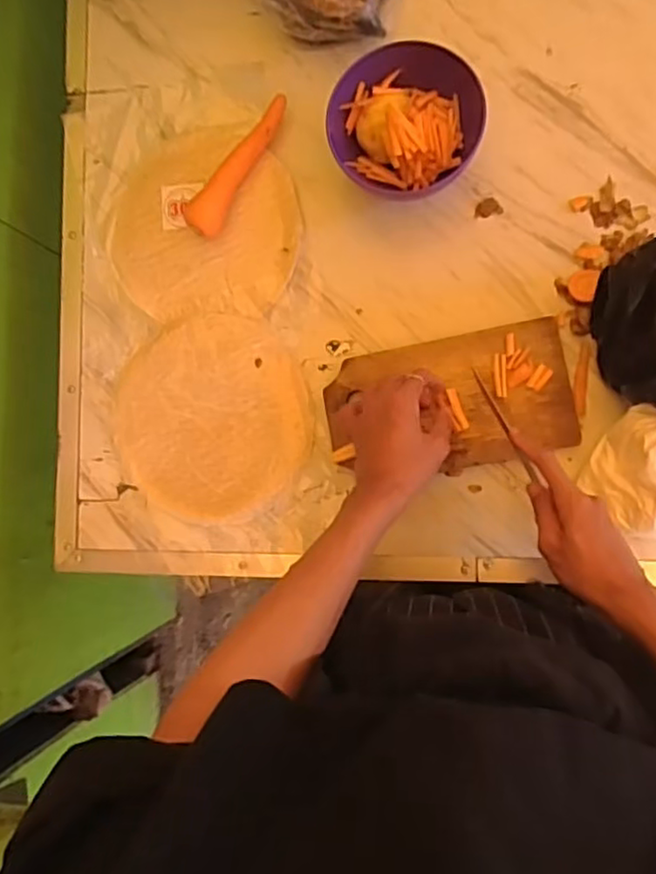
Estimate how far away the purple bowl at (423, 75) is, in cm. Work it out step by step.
Endpoints: (325, 120), (486, 120)
Actual size ≈ 16.4 cm
Size in pixels = 486 - 325 = 161 px
Focal length ≈ 660 px
Depth = focal length * actual size / size in pixels = 660 * 16.4 / 161 = 67.2 cm
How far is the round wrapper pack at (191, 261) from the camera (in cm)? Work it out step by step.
Endpoints: (205, 130), (204, 312)
Actual size ≈ 20.1 cm
Size in pixels = sqrt((205 - 204)^2 + (312 - 130)^2) = 182 px
Depth = focal length * actual size / size in pixels = 660 * 20.1 / 182 = 72.9 cm
